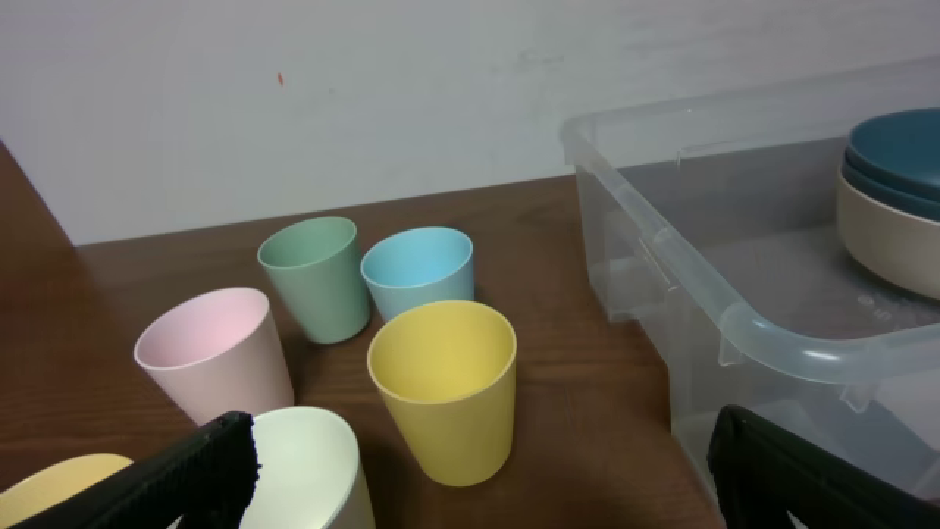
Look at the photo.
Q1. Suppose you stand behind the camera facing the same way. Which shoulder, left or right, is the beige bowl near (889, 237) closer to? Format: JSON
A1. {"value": "right"}

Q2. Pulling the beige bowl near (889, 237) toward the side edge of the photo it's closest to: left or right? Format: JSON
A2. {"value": "right"}

